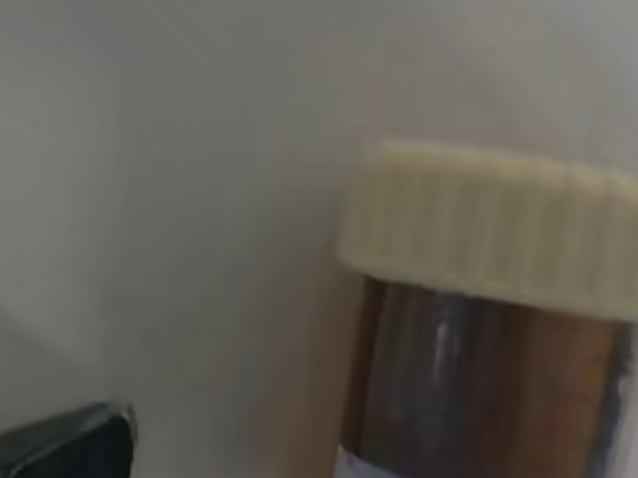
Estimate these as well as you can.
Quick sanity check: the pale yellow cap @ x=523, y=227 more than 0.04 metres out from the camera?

Yep.

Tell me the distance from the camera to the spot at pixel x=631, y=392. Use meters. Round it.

0.11 metres.

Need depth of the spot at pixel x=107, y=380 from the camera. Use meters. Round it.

0.11 metres.

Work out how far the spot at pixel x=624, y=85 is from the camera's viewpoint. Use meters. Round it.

0.12 metres.

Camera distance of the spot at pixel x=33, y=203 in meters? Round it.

0.11 metres.

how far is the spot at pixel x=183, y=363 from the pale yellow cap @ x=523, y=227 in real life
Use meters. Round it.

0.04 metres.

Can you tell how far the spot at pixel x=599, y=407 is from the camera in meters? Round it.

0.10 metres.

